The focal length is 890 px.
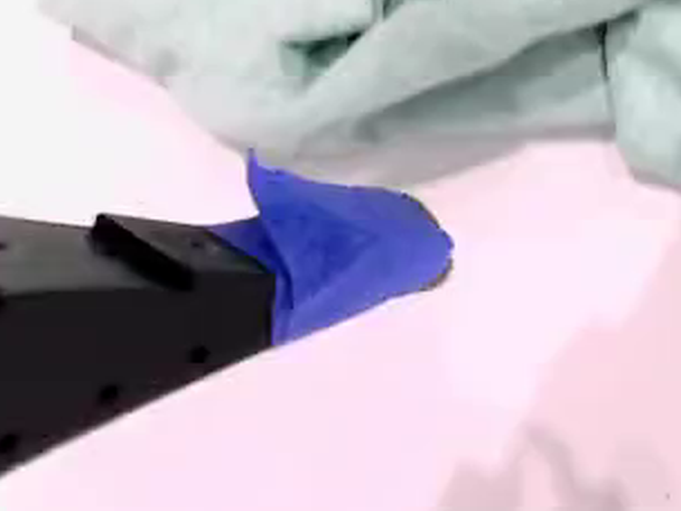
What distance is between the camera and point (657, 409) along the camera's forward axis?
0.459 feet

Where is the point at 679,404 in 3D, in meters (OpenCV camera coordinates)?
(0.055, 0.024, 0.137)

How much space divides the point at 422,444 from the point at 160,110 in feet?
0.377

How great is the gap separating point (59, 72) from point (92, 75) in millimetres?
18

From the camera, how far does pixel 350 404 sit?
0.190 m

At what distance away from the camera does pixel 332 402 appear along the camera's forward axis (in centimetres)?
19.4

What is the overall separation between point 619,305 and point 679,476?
0.100 ft

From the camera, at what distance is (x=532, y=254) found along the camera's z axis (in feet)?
0.529

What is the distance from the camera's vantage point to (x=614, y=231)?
0.150 meters

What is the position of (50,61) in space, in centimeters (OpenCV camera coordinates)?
(-8.3, -5.6, 27.7)

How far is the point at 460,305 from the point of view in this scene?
0.564 feet

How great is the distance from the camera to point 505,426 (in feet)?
0.529

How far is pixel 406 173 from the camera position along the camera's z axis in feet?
0.608

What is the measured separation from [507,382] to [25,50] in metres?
0.197

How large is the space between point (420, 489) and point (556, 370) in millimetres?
39

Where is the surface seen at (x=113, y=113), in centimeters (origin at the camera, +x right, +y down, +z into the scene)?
(-6.0, -3.8, 25.2)

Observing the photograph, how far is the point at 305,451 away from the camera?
198 mm
